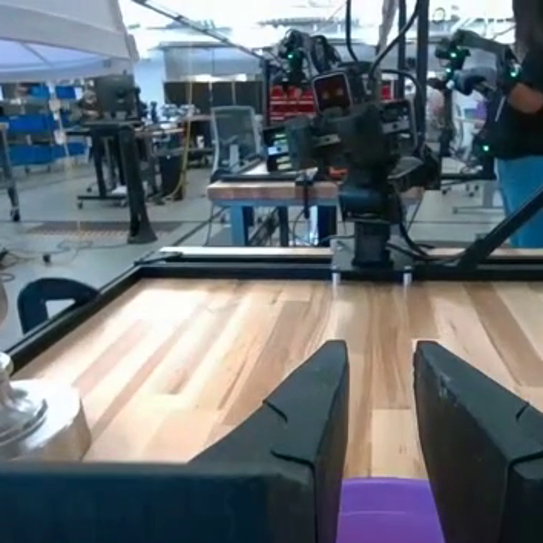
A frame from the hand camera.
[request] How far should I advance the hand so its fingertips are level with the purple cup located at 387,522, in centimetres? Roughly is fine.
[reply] ~5 centimetres
